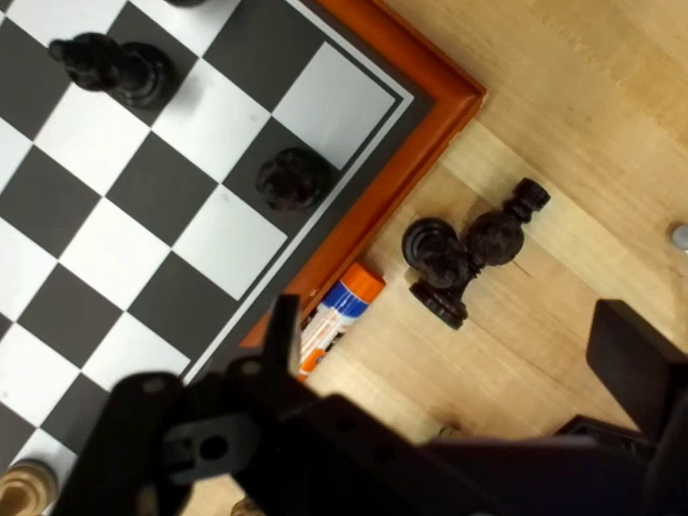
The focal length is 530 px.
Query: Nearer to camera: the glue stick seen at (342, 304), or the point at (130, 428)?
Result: point at (130, 428)
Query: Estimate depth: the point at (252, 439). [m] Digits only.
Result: 0.115
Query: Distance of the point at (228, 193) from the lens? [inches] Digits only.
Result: 9.7
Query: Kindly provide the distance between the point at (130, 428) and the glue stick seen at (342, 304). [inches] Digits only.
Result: 6.6
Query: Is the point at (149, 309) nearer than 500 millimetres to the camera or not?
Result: yes
